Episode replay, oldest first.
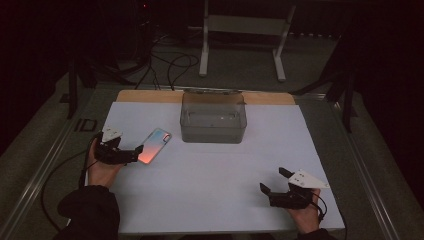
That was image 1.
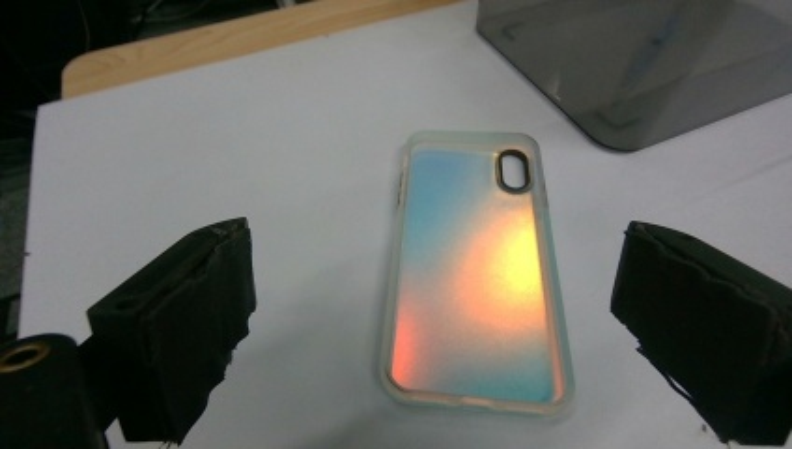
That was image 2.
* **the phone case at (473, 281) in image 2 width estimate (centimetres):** 7.6
